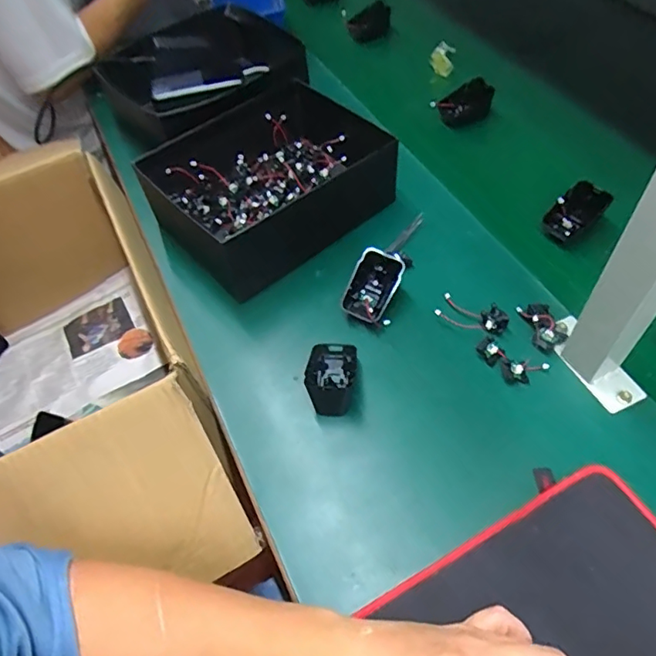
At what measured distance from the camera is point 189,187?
623 millimetres

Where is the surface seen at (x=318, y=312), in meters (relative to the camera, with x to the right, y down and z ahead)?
(-0.010, -0.016, 0.555)

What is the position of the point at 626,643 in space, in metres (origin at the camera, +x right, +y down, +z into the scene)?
(0.208, 0.220, 0.372)

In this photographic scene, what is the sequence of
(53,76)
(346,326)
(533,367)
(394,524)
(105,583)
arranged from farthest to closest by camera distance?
1. (53,76)
2. (346,326)
3. (533,367)
4. (394,524)
5. (105,583)

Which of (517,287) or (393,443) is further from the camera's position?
(517,287)

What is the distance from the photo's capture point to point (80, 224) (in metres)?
0.662

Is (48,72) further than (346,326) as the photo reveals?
Yes

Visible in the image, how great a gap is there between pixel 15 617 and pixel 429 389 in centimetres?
35.3

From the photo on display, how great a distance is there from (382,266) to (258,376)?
16.7cm

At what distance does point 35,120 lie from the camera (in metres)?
0.759

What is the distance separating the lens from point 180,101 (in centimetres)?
66.0

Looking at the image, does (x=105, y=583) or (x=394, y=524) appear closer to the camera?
(x=105, y=583)

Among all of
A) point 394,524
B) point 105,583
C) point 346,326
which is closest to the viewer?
point 105,583

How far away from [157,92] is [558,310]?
582 mm

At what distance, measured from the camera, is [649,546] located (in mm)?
402

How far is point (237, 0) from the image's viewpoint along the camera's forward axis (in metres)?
0.787

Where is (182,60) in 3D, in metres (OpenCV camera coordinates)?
(-0.204, -0.374, 0.746)

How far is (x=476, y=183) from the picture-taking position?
2.385 ft

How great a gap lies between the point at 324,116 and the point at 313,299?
0.247 meters

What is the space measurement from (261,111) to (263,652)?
1.843 ft

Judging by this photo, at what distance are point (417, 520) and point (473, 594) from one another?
66mm

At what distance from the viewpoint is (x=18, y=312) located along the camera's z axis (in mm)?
731

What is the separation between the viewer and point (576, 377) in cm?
48.4
